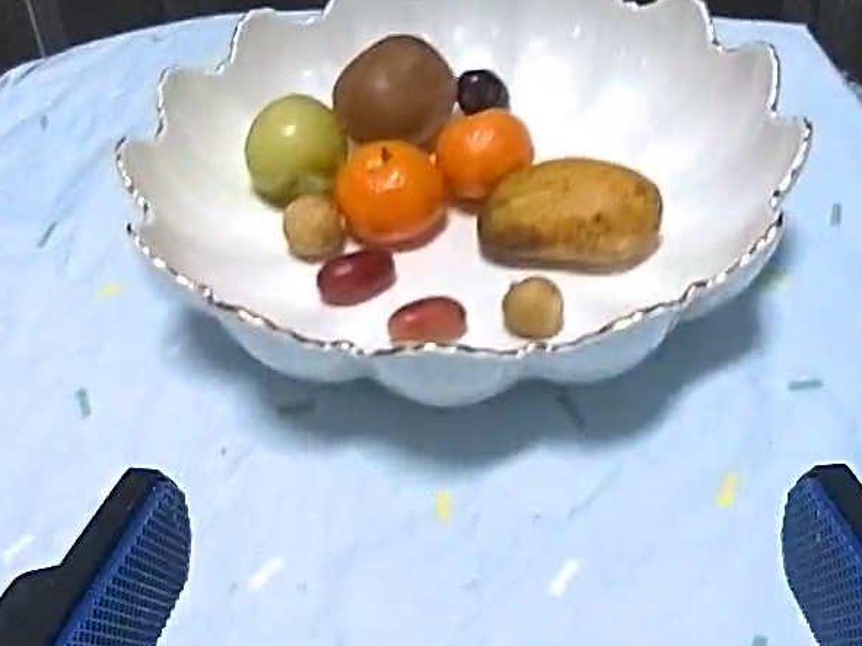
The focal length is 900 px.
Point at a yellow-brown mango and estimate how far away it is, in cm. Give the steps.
Location: (571, 216)
Edges: (481, 207), (661, 222)
Apparent size = sqrt((661 - 481)**2 + (222 - 207)**2) = 181 px
Actual size ~ 7.3 cm
Distance from the camera = focal length * actual size / apparent size = 900 * 7.3 / 181 = 36.3 cm
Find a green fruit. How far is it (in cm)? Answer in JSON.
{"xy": [293, 143], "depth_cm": 38.9}
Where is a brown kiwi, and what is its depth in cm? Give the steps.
Location: (393, 89)
Edges: (333, 89), (455, 92)
Apparent size = sqrt((455 - 333)**2 + (92 - 89)**2) = 122 px
Actual size ~ 5.9 cm
Distance from the camera = focal length * actual size / apparent size = 900 * 5.9 / 122 = 43.5 cm
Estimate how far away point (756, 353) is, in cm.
33.4
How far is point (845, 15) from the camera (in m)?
0.551
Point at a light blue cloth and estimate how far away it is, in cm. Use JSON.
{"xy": [473, 614], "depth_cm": 25.8}
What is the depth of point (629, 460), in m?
0.302
